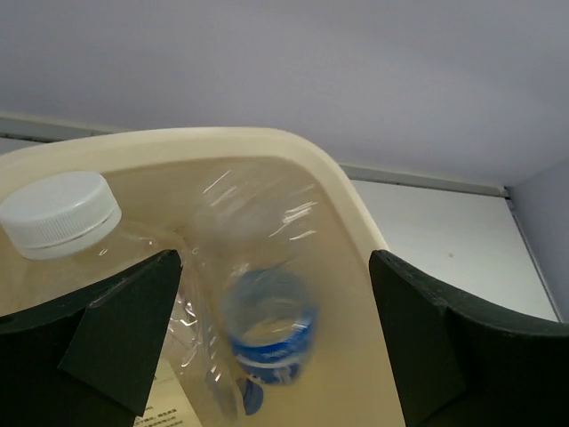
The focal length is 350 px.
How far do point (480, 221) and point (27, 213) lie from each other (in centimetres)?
76.5

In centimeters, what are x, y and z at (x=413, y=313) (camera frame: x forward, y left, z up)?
(10.0, -3.7, -2.7)

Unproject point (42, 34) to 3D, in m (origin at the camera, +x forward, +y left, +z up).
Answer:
(0.336, 0.239, 0.180)

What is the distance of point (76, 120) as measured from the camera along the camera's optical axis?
44.1cm

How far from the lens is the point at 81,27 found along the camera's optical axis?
1.099 ft

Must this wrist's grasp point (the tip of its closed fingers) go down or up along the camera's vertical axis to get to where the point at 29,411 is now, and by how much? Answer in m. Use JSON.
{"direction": "down", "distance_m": 0.022}

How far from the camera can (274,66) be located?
41.0 centimetres

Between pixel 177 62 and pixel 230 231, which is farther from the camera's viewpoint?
pixel 177 62

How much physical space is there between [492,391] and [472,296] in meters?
0.03

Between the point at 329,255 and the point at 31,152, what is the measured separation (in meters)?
0.17

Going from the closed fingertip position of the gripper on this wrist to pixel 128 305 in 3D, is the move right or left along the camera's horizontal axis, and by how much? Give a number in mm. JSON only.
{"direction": "left", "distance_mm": 41}

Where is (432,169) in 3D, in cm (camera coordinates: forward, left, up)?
(69.0, -29.0, 9.8)

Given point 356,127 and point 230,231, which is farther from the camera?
point 356,127

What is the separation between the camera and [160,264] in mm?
129

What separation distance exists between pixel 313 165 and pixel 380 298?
0.10 meters

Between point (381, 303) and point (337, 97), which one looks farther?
point (337, 97)

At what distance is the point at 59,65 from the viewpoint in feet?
1.21

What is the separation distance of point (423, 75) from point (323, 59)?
5.70 inches

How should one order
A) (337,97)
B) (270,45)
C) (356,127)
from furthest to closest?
(356,127) → (337,97) → (270,45)

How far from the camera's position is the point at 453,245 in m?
0.65

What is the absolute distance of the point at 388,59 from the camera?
16.69 inches

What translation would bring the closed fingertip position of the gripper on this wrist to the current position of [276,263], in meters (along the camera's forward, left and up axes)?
(0.126, 0.003, -0.019)

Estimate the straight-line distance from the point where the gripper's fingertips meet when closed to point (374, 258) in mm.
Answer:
43

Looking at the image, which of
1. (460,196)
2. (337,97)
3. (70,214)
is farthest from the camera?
(460,196)

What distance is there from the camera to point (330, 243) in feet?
0.74

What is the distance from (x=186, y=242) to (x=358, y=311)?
5.57 inches

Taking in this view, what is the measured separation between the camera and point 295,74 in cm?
42.6
